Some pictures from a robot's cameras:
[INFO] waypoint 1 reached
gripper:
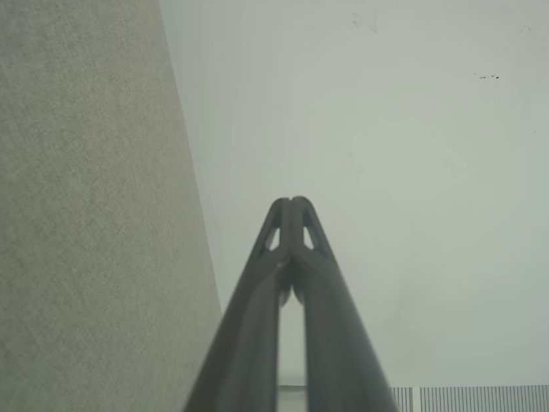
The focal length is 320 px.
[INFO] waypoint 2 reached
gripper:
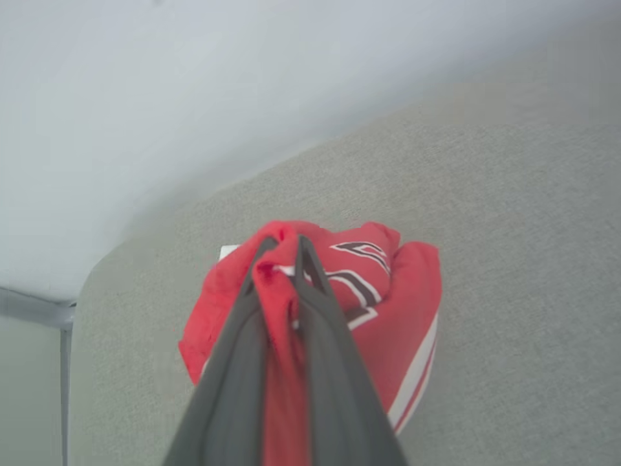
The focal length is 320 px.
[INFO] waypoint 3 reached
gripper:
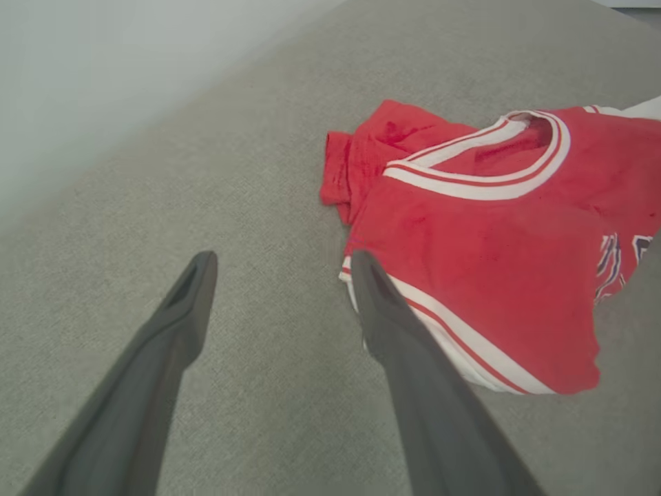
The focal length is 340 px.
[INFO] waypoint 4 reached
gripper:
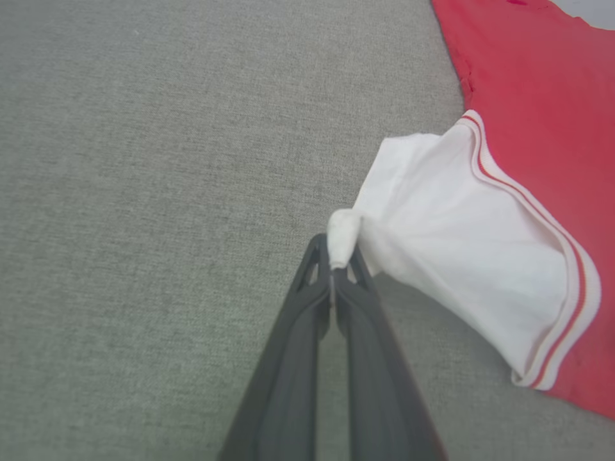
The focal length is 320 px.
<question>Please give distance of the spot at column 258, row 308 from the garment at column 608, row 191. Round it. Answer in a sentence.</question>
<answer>Going straight from the spot at column 258, row 308 to the garment at column 608, row 191 covers 0.23 m.</answer>
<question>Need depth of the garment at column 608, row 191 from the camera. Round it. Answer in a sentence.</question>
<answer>The photo places the garment at column 608, row 191 at a depth of 0.18 m.</answer>
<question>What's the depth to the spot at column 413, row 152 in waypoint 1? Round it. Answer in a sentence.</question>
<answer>The spot at column 413, row 152 in waypoint 1 sits 0.58 m from the camera.</answer>
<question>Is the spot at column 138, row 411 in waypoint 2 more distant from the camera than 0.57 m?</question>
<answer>No</answer>
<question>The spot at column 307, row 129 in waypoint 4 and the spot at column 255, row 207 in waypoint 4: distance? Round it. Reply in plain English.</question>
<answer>Straight-line distance, the spot at column 307, row 129 in waypoint 4 to the spot at column 255, row 207 in waypoint 4: 0.06 m.</answer>
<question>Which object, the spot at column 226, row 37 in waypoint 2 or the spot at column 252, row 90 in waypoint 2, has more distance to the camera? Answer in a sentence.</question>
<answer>Out of the spot at column 226, row 37 in waypoint 2 and the spot at column 252, row 90 in waypoint 2, the one further from the camera is the spot at column 252, row 90 in waypoint 2.</answer>
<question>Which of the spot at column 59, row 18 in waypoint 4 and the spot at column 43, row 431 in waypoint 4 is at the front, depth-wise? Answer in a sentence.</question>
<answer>Comparing how far the spot at column 59, row 18 in waypoint 4 and the spot at column 43, row 431 in waypoint 4 are from the camera, the nearer is the spot at column 43, row 431 in waypoint 4.</answer>
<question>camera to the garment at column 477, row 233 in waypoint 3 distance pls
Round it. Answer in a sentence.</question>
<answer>The scene depth at the garment at column 477, row 233 in waypoint 3 is 0.23 m.</answer>
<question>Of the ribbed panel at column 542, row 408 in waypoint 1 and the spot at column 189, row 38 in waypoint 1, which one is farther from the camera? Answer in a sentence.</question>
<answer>Between the spot at column 189, row 38 in waypoint 1 and the ribbed panel at column 542, row 408 in waypoint 1, the one lying at greater depth is the ribbed panel at column 542, row 408 in waypoint 1.</answer>
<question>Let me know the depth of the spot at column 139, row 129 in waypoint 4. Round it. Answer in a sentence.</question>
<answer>In camera coordinates, the spot at column 139, row 129 in waypoint 4 has a depth of 0.17 m.</answer>
